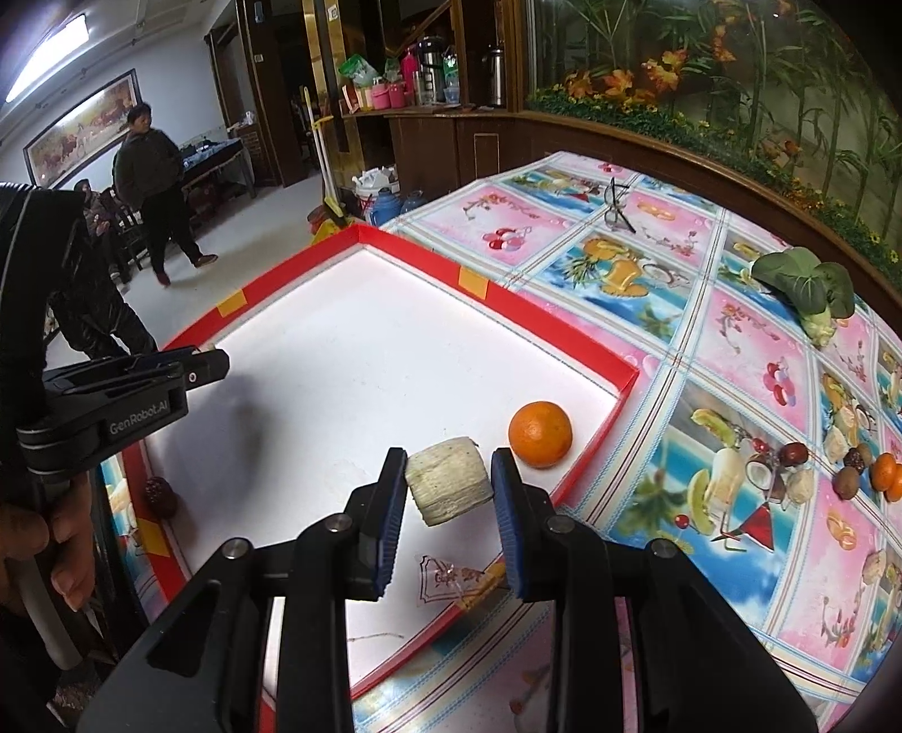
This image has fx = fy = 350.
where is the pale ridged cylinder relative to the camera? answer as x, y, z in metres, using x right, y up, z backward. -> (0.001, -0.036, -0.103)
